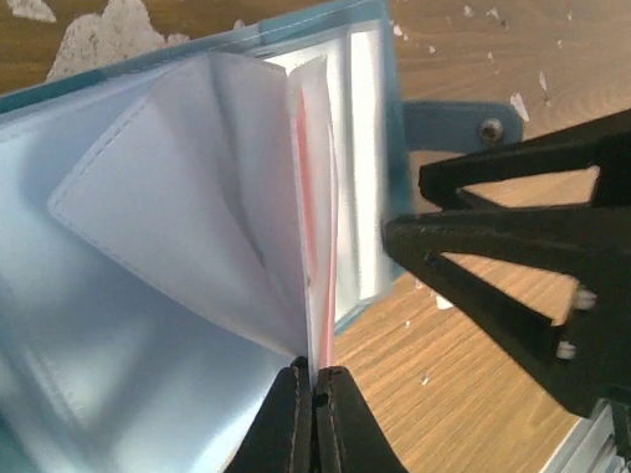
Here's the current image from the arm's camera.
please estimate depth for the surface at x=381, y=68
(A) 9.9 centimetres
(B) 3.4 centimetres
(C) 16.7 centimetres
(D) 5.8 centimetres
C
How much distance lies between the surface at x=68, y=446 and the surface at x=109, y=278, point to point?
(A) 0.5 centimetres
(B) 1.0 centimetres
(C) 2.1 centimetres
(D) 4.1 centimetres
D
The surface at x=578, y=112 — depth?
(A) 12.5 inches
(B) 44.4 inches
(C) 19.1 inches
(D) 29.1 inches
A
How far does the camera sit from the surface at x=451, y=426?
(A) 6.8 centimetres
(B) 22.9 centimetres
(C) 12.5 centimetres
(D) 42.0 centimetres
B
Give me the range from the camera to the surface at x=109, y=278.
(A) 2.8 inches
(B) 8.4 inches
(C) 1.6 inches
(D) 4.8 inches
D
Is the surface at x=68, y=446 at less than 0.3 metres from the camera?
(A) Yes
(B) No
A
